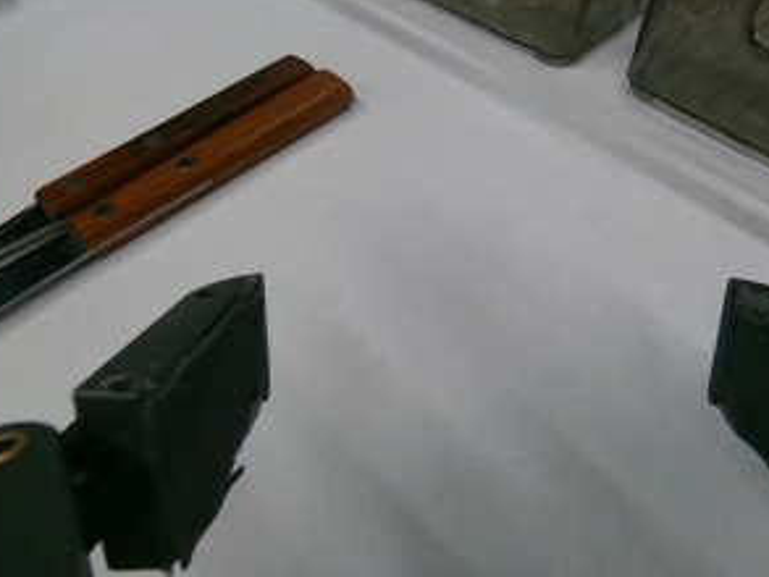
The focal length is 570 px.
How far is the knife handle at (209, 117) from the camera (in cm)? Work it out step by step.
True size: about 9.6 cm
Endpoints: (43, 207), (309, 64)
Size in the image = sqrt((309 - 43)^2 + (207 - 64)^2) = 302 px
Distance from the camera = focal length * true size / size in the image = 570 * 9.6 / 302 = 18.1 cm
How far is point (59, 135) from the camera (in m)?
0.199
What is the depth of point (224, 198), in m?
0.178
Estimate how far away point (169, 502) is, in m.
0.063
